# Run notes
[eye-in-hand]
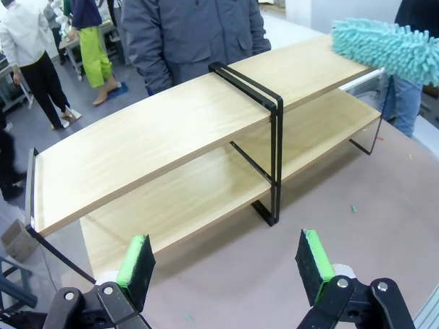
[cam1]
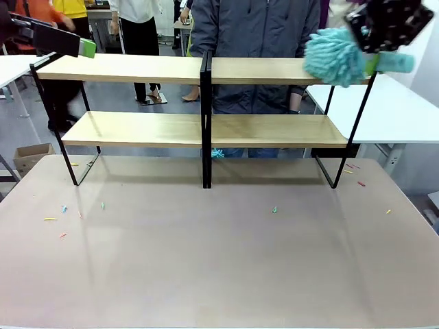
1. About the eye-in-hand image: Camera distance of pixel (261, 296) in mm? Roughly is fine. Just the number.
523
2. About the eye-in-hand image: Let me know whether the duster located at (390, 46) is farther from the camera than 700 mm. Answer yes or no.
no
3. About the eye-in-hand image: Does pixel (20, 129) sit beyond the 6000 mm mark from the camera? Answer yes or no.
no
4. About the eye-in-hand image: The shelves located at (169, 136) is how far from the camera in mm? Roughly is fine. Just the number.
397
